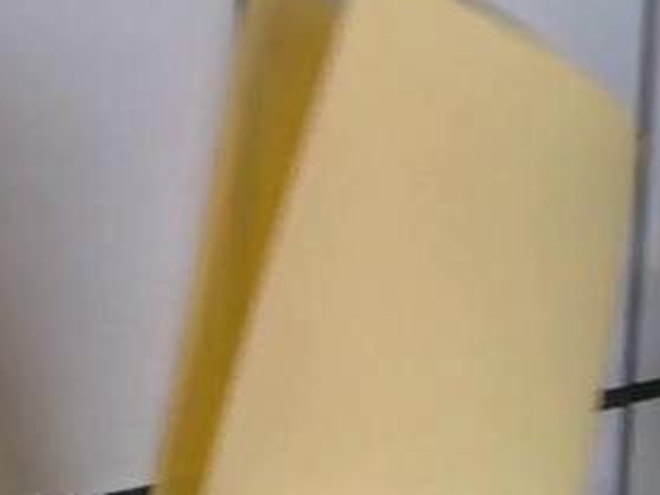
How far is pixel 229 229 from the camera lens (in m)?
0.12

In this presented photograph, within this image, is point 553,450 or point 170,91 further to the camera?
point 553,450

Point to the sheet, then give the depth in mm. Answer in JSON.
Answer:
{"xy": [432, 339], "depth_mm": 147}

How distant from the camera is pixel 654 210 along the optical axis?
0.20 m

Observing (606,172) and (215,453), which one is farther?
(606,172)

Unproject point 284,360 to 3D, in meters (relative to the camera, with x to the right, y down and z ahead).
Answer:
(-0.006, 0.015, 0.126)

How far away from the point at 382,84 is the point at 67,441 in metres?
0.07

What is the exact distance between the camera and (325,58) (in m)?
0.13

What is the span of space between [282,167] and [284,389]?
0.096 feet

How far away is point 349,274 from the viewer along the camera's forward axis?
13.3 cm

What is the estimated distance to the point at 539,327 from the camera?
169mm

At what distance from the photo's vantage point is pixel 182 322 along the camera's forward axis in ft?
0.37

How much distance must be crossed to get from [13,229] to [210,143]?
2.8 centimetres

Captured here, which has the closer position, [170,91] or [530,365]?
[170,91]

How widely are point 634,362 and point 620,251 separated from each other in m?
0.02

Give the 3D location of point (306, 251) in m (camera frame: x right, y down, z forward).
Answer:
(-0.003, 0.000, 0.127)

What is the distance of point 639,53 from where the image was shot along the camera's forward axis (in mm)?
186

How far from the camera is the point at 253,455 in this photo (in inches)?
4.84
